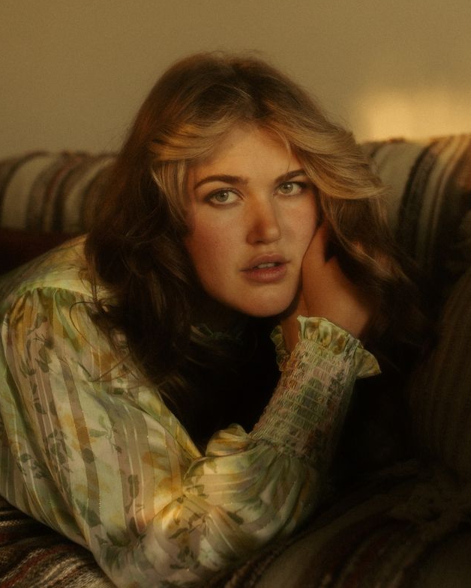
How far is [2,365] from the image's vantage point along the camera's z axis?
1.04 metres

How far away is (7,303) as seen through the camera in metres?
1.08

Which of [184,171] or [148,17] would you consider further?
[148,17]

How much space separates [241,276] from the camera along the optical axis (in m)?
1.00

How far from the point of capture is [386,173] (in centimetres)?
129

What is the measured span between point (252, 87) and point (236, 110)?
6cm

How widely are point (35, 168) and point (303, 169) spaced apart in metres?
0.97

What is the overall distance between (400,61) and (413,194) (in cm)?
51

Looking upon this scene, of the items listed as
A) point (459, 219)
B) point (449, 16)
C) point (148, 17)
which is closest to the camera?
point (459, 219)

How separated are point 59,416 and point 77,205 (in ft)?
2.66

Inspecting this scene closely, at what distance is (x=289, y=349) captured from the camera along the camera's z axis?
108 centimetres

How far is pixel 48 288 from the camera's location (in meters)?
1.00

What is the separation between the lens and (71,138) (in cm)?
213

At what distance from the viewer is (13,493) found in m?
1.08

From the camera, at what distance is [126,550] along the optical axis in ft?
2.87

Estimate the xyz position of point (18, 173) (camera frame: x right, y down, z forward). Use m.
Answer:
(-0.51, -0.28, 1.81)

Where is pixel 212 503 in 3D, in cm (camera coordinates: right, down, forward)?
(-3, 24, 87)

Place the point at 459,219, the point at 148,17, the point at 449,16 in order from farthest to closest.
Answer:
the point at 148,17
the point at 449,16
the point at 459,219

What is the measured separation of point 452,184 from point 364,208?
0.23 m

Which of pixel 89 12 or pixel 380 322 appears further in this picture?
pixel 89 12

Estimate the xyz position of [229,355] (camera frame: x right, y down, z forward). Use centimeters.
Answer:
(-1, 9, 119)

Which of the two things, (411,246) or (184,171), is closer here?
(184,171)

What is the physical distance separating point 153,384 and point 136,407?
0.16ft
